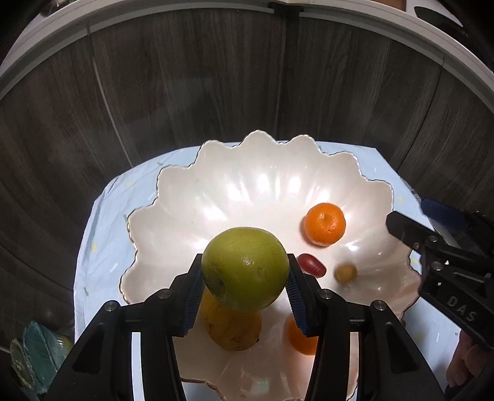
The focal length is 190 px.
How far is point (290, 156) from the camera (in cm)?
22.9
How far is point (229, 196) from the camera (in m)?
0.226
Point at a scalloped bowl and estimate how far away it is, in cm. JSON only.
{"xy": [261, 183], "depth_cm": 23.6}
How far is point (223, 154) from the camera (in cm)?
21.7
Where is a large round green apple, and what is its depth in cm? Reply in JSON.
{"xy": [244, 263], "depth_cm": 8.2}
